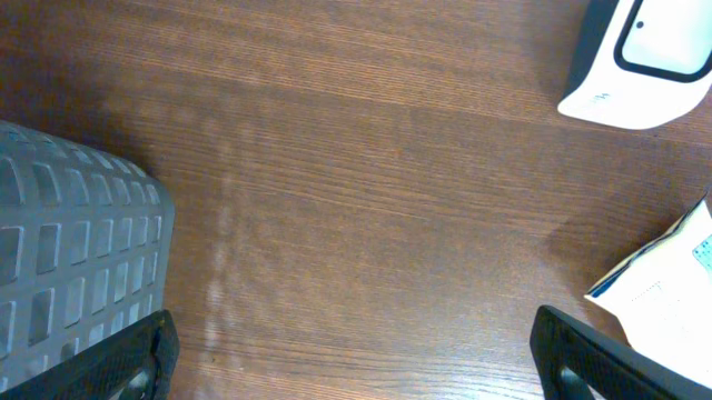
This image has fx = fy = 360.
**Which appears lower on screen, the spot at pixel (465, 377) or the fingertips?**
In the photo, the spot at pixel (465, 377) appears lower than the fingertips.

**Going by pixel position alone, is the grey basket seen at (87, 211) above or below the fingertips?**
The grey basket seen at (87, 211) appears above the fingertips in the frame.

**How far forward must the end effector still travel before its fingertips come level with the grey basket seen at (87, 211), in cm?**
Estimated 11.3 cm.

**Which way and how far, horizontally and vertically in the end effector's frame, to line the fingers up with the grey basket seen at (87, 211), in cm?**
It's 15.7 cm to the left and 2.5 cm down in the gripper's frame.

